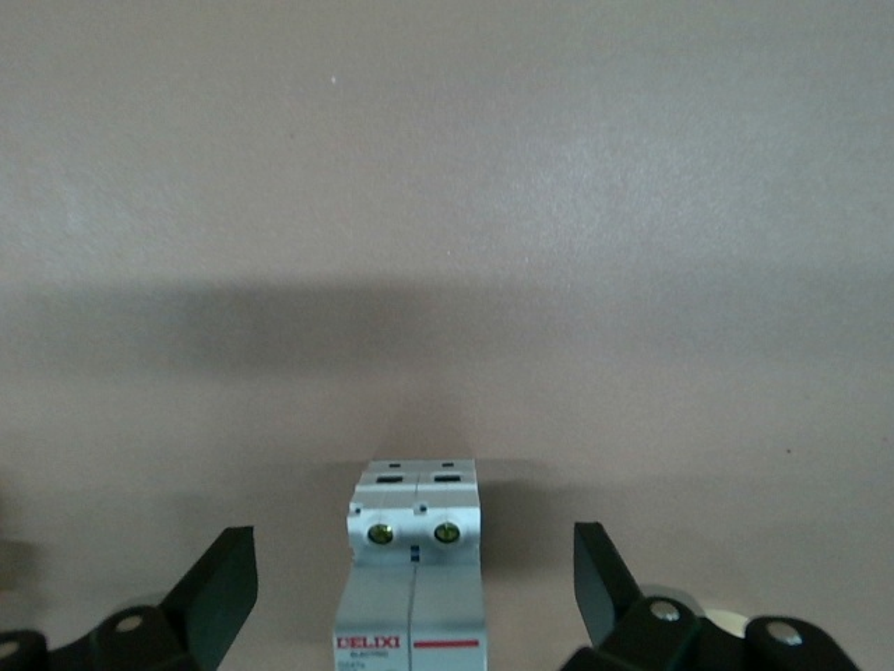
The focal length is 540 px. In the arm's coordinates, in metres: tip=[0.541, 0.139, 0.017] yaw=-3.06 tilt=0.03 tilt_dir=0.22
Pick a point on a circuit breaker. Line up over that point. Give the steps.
Circuit breaker: pixel (414, 580)
Going straight down, the gripper lands at: (414, 534)
Offset right in the picture ≈ 0.002 m
Offset up in the picture ≈ -0.001 m
Picture right, in the arm's axes = (cos(yaw), sin(yaw)) = (cos(-3.06), sin(-3.06)) = (-0.997, -0.082)
Picture up, in the arm's axes = (-sin(yaw), cos(yaw)) = (0.082, -0.997)
Move = offset right · picture right + offset up · picture up = 0.002 · (-0.997, -0.082) + (-0.001) · (0.082, -0.997) = (-0.002, 0.001) m
Goal = tip + move = (0.541, 0.139) + (-0.002, 0.001) = (0.539, 0.140) m
Distance to move = √((-0.002)² + 0.001²) = 0.002 m
Lined up already (within 0.02 m)? 0.002 < 0.02, so yes
